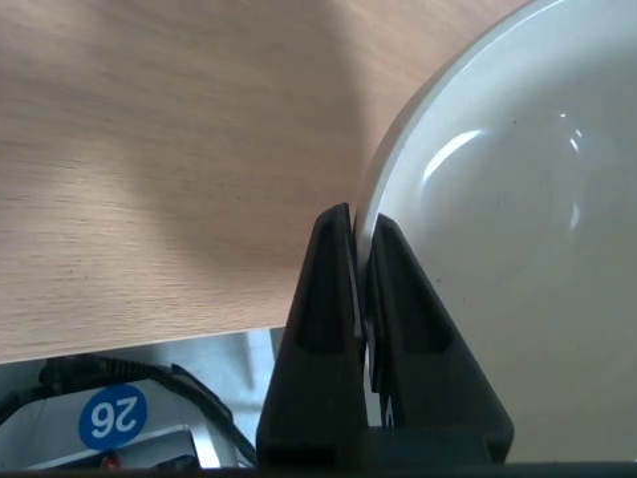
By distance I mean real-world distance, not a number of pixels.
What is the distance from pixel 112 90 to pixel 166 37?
1.06 inches

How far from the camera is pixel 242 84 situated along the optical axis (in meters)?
0.155

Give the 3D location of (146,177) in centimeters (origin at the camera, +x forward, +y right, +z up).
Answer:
(12.8, -5.1, 1.8)

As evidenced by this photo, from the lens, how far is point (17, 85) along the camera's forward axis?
4.19 inches

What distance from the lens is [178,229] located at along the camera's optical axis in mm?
135

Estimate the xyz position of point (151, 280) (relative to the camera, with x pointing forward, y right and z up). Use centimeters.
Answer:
(12.8, -4.9, -1.2)

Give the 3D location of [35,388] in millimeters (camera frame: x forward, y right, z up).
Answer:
(578, -384, -203)

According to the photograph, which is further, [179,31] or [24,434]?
[24,434]

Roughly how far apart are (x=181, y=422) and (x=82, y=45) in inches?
27.21

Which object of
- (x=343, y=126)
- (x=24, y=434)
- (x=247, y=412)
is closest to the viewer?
(x=343, y=126)

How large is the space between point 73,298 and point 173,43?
0.273 ft

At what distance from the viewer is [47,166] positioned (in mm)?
110

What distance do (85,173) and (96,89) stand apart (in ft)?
0.078

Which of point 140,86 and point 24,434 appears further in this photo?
point 24,434

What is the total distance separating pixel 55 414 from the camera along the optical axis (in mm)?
559

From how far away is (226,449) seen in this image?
75.6 cm

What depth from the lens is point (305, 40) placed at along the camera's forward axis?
6.99 inches

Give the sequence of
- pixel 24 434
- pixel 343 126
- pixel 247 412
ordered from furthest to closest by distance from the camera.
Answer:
pixel 247 412 > pixel 24 434 > pixel 343 126

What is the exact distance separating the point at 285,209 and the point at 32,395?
578 mm

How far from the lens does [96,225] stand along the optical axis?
0.118 meters

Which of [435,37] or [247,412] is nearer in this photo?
[435,37]

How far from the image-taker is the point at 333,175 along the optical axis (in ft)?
0.612

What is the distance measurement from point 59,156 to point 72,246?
0.078ft
